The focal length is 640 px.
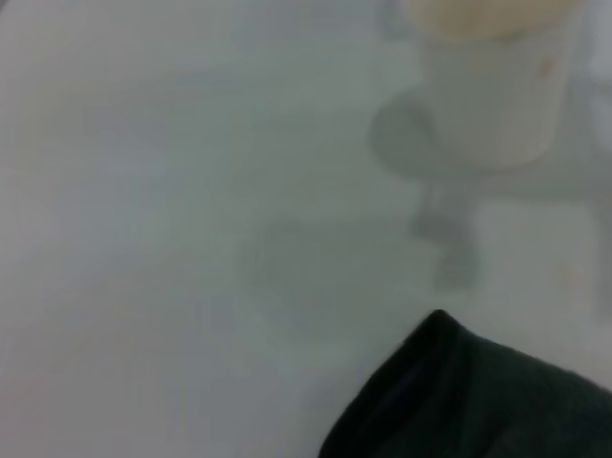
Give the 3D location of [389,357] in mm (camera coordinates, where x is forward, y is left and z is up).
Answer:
(240, -31, -48)

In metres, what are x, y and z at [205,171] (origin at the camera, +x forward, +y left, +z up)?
(0.326, 0.052, 0.030)

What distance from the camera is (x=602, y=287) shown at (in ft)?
0.801

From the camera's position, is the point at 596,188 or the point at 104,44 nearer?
the point at 596,188

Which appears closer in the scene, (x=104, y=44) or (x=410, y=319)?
(x=410, y=319)

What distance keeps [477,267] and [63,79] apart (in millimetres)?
287

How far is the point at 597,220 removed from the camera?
0.263m

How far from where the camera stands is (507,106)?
25.5 centimetres

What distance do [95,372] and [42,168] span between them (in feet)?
0.465

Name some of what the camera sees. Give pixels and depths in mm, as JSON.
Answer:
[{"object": "white paper cup", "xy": [489, 68], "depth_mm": 236}]

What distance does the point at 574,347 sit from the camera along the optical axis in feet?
0.760

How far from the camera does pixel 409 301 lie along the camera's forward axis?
25.6 cm

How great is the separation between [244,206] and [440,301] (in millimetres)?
105

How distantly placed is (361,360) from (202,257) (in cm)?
9.1

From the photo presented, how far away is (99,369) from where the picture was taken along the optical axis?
0.264 meters

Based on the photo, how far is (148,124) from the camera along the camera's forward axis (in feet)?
1.178

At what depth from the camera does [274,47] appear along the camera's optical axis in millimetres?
382

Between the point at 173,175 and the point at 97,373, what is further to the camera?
the point at 173,175
